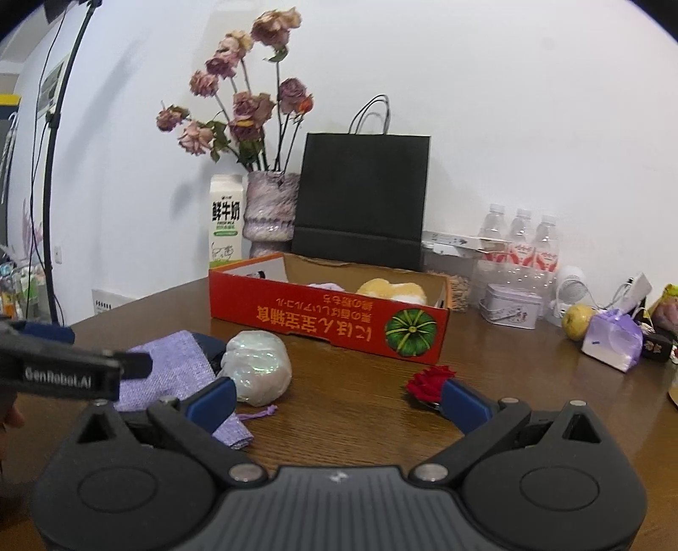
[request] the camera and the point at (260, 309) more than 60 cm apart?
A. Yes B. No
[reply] B. No
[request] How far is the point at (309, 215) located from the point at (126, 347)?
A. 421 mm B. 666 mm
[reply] A. 421 mm
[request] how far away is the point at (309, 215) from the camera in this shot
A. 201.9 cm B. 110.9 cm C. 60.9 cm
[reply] C. 60.9 cm
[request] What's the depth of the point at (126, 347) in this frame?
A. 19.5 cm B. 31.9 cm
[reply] B. 31.9 cm
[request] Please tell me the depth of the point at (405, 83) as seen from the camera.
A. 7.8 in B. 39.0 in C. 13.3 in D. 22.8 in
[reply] D. 22.8 in
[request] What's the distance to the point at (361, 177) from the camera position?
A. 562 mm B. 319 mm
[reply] A. 562 mm
